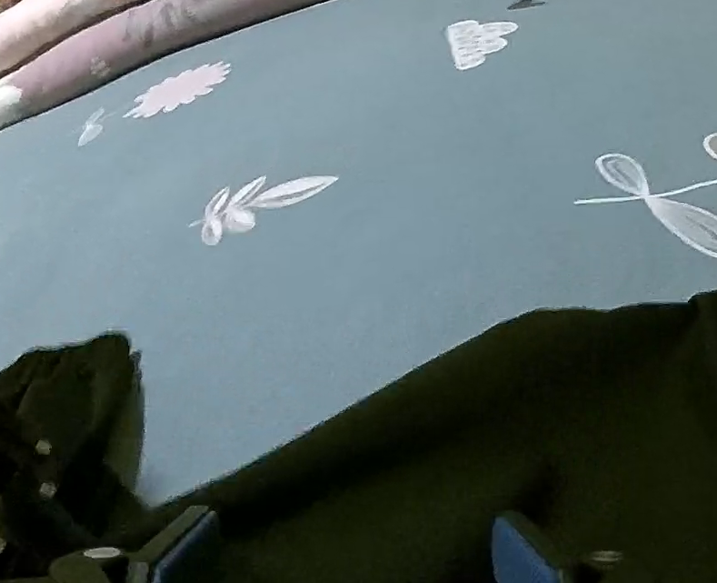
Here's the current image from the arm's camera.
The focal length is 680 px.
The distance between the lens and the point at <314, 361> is 349 millimeters.
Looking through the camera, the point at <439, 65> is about 596 millimeters away.
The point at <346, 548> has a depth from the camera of 245 millimeters.
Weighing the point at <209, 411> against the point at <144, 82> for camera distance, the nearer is the point at <209, 411>.
